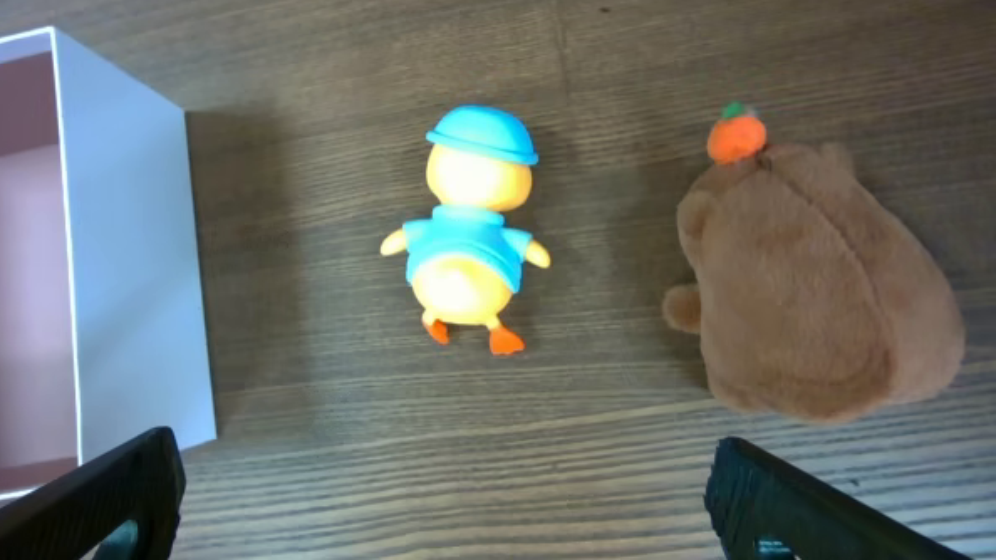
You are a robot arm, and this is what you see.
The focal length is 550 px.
with the gripper stationary, does the blue hat need to move left to line up with it? Answer in JSON. Answer: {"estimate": true}
The brown plush toy doesn't move. Which way, right or left, does the blue hat need to travel in the image to reach it? Answer in JSON. Answer: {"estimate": "right"}
Which way across the photo must the brown plush toy be dragged so that it reaches the duck? Answer right or left. Answer in JSON. Answer: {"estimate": "left"}
